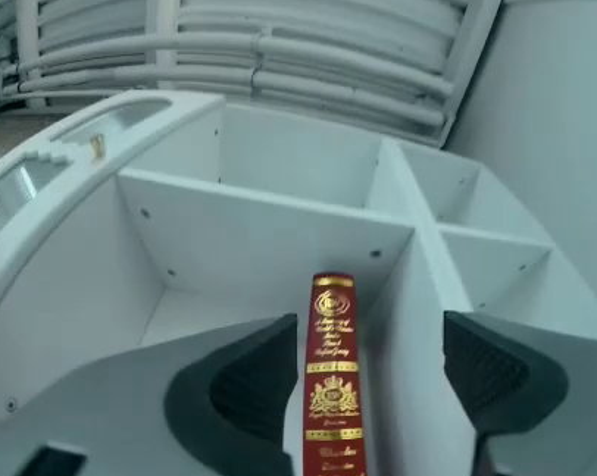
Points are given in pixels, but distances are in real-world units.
I'm wondering how far the spot at pixel <316, 340> is from the spot at pixel <497, 194>. Round it. -> approx. 50 cm
Which sits closer to the camera, the spot at pixel <497, 194> or the spot at pixel <237, 247>, in this frame? -> the spot at pixel <237, 247>
What is the distance between the spot at pixel <471, 362> and the spot at pixel <412, 163>, measured point to point? Round it. -> approx. 51 cm
